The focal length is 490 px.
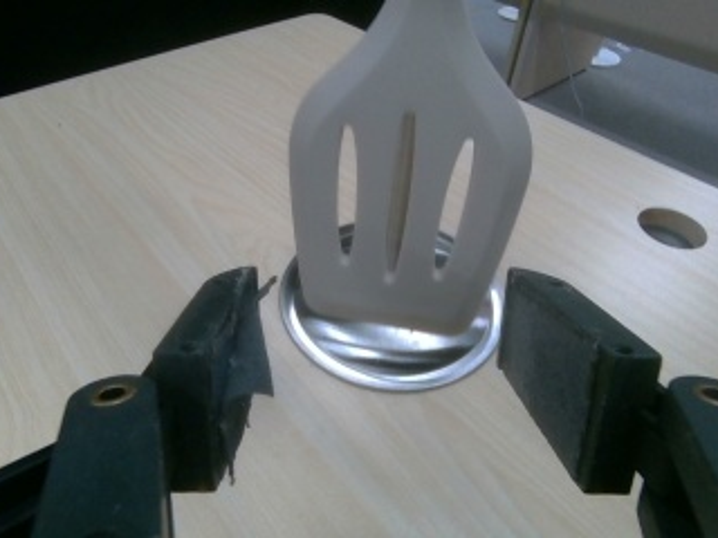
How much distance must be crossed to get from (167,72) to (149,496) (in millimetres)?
588

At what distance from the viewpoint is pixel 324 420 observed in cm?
26.4

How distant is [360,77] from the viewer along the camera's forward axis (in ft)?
0.473

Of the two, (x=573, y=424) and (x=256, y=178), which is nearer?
(x=573, y=424)

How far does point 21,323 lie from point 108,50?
439mm

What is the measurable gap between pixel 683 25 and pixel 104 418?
1750 mm

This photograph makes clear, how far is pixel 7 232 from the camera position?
355mm

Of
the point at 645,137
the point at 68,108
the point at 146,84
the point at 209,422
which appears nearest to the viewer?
the point at 209,422

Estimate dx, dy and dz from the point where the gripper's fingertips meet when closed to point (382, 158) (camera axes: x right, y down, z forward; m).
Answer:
(0.004, -0.041, 0.041)

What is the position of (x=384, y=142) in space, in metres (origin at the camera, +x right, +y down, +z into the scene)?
(0.008, -0.039, 0.151)

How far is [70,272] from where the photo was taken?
330 mm

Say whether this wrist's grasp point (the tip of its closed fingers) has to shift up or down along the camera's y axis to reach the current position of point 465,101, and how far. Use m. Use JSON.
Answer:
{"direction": "up", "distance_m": 0.056}

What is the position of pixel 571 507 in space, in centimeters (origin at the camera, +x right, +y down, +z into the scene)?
(10.2, 11.6, 24.0)

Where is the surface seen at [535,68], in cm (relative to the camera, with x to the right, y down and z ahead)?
(64.4, -73.8, 181.5)

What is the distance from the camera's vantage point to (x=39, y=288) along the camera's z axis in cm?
31.9

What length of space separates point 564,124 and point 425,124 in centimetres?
40.4

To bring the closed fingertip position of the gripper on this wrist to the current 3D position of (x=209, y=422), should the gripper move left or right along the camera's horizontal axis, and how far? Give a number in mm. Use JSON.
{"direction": "left", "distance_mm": 25}

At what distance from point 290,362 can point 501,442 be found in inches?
4.91

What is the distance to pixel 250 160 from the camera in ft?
1.408

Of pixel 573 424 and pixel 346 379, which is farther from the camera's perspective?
pixel 346 379

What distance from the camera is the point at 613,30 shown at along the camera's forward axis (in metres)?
1.510

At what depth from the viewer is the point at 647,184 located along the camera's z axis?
1.404 ft

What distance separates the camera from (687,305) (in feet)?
1.092

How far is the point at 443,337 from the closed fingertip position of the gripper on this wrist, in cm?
19.7

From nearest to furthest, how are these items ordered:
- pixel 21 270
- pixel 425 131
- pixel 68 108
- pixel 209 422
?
pixel 209 422 < pixel 425 131 < pixel 21 270 < pixel 68 108

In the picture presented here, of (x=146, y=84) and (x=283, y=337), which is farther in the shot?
(x=146, y=84)

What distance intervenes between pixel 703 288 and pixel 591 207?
0.323 feet
